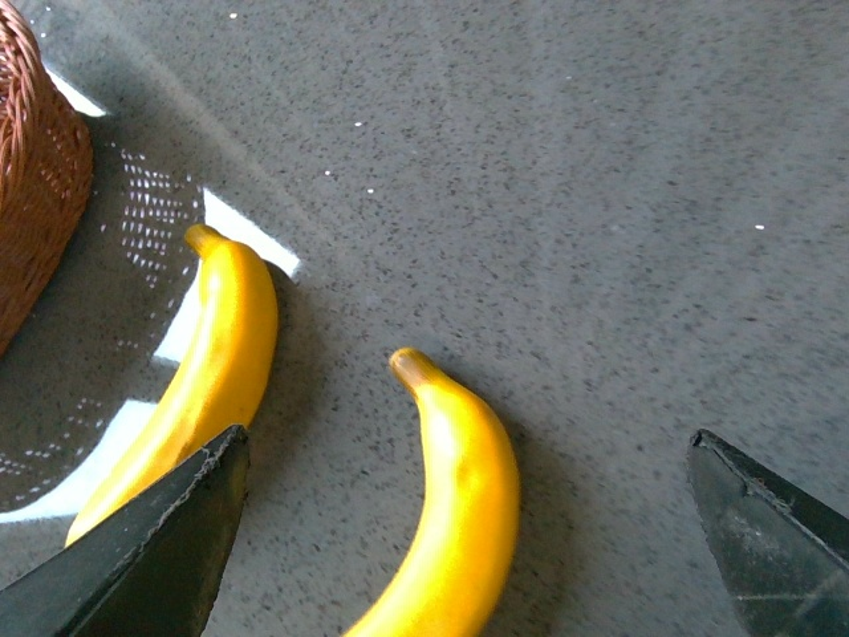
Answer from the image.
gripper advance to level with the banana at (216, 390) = 12.0 cm.
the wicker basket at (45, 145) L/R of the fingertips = Left.
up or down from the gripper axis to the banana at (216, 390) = Down.
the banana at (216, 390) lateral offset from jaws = Left 10.5 cm.
